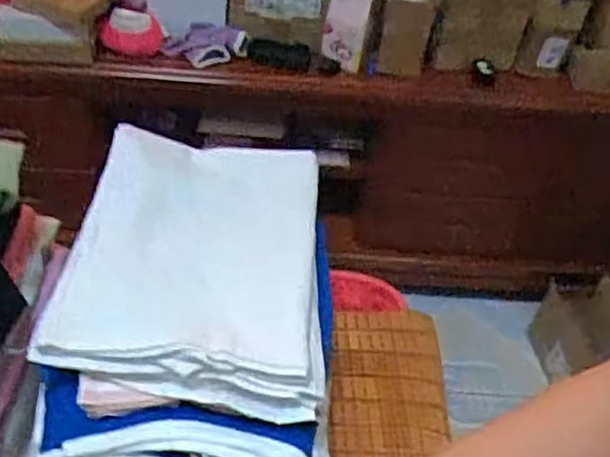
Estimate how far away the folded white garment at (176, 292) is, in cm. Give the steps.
Opposite edges: (176, 140), (176, 399)
Physical span ~ 24.1 cm
Span in pixels = 399 - 140 = 259 px
Focal length ~ 720 px
Depth = focal length * physical span / span in pixels = 720 * 24.1 / 259 = 67.0 cm
